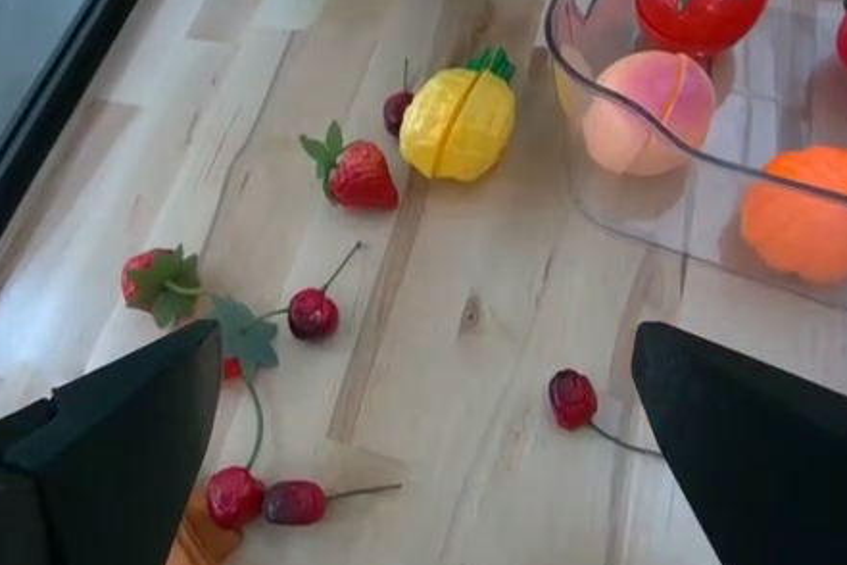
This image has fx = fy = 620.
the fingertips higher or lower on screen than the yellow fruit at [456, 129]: lower
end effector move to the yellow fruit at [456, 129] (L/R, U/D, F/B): right by 3 centimeters, up by 1 centimeter, forward by 18 centimeters
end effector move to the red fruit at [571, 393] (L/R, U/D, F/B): right by 6 centimeters, down by 8 centimeters, forward by 11 centimeters
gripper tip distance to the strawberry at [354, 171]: 19 centimeters
